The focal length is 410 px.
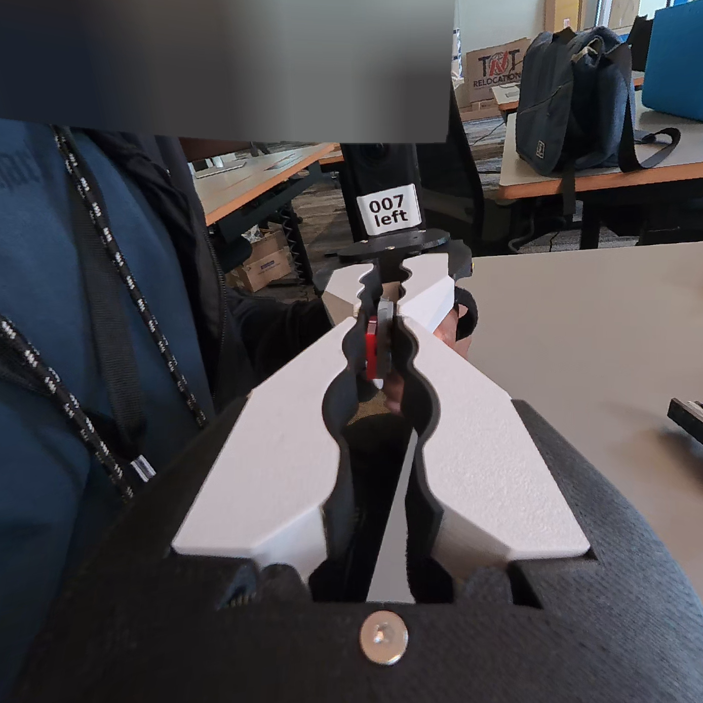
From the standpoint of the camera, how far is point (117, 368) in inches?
8.37

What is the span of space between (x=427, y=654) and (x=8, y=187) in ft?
0.809

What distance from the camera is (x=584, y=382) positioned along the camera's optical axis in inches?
12.98

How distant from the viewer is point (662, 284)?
1.366 feet

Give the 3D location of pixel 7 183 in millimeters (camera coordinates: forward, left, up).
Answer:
(198, 152, 75)

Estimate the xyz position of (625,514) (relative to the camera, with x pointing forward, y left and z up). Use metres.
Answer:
(0.066, -0.048, -0.028)

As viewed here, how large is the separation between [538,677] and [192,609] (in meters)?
0.045

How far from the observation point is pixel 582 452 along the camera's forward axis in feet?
0.907

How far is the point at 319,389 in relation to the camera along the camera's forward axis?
98 millimetres

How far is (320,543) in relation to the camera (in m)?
0.071

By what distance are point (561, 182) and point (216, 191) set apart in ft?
4.337

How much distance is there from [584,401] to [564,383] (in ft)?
0.082

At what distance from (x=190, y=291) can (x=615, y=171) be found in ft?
3.112

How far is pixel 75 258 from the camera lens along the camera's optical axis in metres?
0.217

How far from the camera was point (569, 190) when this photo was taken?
87.3 centimetres

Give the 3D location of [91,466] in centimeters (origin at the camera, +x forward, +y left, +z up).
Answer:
(19.6, 11.6, -5.2)

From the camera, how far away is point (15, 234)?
0.195 m

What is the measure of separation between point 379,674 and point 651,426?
0.318 m
